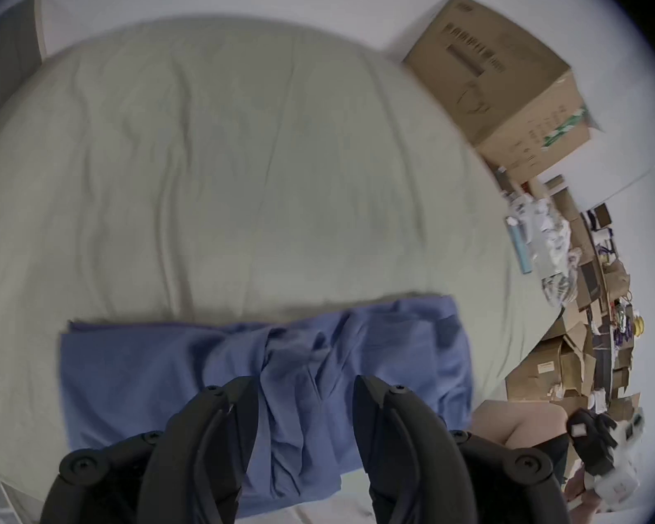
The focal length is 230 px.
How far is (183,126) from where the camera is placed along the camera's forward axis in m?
0.225

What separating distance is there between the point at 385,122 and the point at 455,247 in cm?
27.4

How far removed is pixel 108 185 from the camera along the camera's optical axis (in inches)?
6.55

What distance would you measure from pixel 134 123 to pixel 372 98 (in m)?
0.454

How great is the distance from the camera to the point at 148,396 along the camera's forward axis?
0.350ft

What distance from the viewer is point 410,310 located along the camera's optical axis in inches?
10.14

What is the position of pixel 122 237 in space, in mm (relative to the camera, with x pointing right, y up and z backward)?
(-188, 28, -161)

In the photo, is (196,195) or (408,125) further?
(408,125)

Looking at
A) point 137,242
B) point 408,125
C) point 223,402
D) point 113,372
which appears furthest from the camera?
point 408,125

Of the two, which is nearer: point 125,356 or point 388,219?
point 125,356

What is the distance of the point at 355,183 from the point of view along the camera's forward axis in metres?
0.299

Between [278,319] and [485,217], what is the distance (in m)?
0.516

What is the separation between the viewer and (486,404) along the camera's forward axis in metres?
0.272

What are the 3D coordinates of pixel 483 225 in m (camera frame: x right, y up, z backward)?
(0.343, 0.084, -0.442)

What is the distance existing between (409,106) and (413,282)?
513 millimetres

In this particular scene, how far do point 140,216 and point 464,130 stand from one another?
91.5 cm

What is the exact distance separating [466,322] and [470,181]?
37.4cm

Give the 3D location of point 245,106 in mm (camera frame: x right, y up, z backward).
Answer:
(-110, 226, -276)

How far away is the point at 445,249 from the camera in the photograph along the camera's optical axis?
0.336m

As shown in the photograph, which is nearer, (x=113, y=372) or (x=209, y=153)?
(x=113, y=372)

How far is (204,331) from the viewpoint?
158 mm

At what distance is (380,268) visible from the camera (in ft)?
0.872

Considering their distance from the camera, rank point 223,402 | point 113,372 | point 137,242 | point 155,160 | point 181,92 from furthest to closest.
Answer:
point 181,92 → point 155,160 → point 137,242 → point 113,372 → point 223,402
